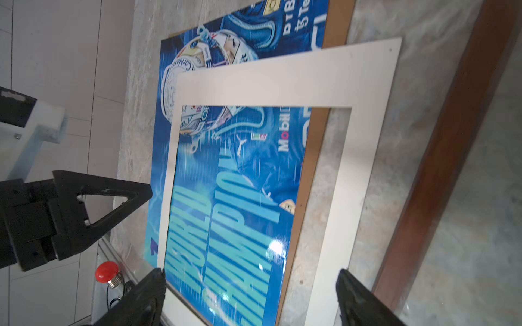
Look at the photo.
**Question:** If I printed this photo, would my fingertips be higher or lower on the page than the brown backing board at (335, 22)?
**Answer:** lower

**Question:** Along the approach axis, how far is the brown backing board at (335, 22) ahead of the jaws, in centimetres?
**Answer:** around 14.9 cm

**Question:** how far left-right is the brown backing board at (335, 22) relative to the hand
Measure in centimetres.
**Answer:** right 8.0 cm

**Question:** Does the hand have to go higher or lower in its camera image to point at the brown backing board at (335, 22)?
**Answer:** up

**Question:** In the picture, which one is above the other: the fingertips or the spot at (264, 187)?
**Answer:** the spot at (264, 187)

